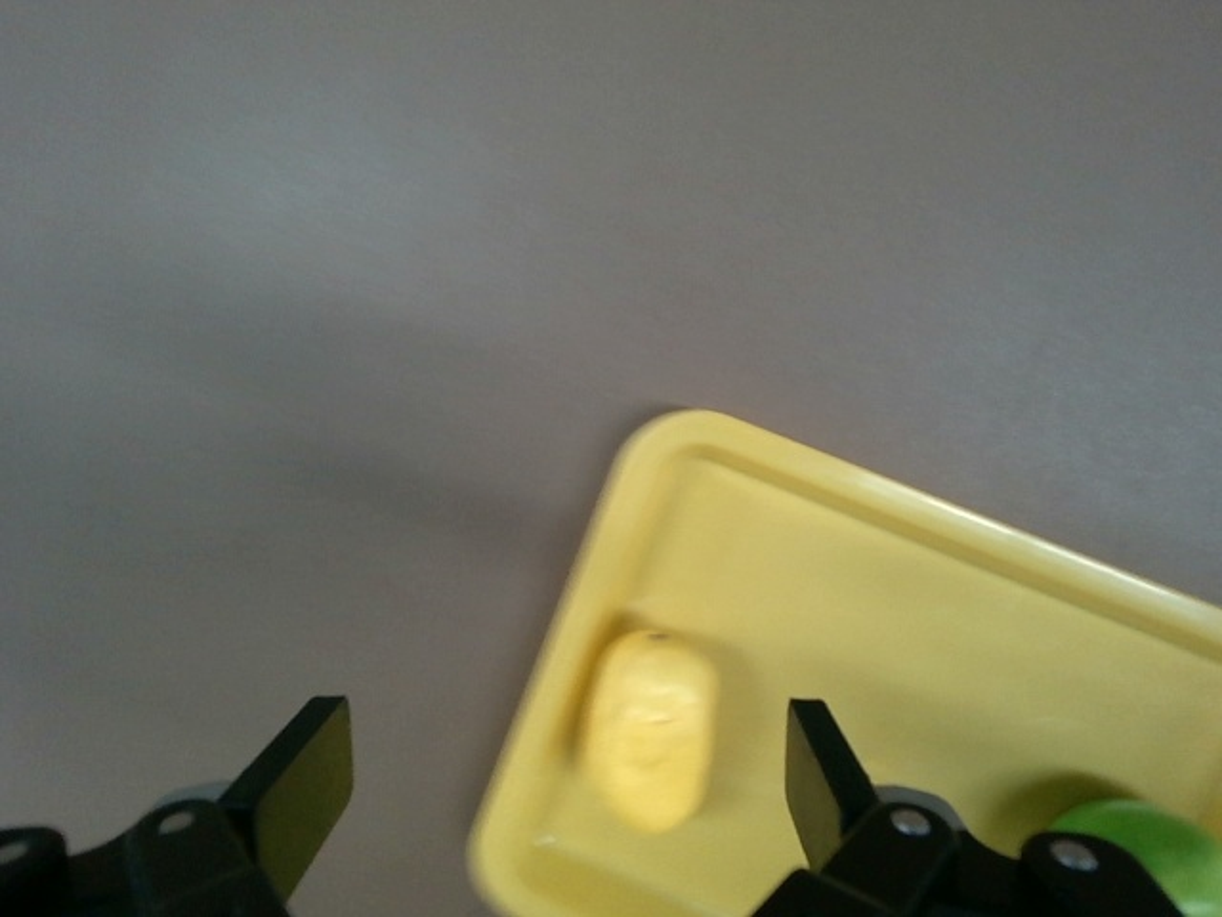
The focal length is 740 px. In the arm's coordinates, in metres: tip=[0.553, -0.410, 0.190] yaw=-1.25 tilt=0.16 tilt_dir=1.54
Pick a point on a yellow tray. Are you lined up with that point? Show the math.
Yellow tray: at (999, 673)
Where the gripper would land: (656, 585)
Offset right in the image ≈ 0.153 m
Offset up in the image ≈ -0.039 m
Image right, in the arm's axes = (cos(yaw), sin(yaw)) = (cos(-1.25), sin(-1.25)) = (0.315, -0.949)
Image up, in the arm's axes = (-sin(yaw), cos(yaw)) = (0.949, 0.315)
Move = offset right * image right + offset up * image up = 0.153 * (0.315, -0.949) + (-0.039) * (0.949, 0.315) = (0.011, -0.157) m
New position = tip + move = (0.553, -0.410) + (0.011, -0.157) = (0.564, -0.567) m
Length of the move = sqrt(0.011^2 + (-0.157)^2) = 0.157 m
Lined up (within 0.02 m)? 0.157 >= 0.02, so no
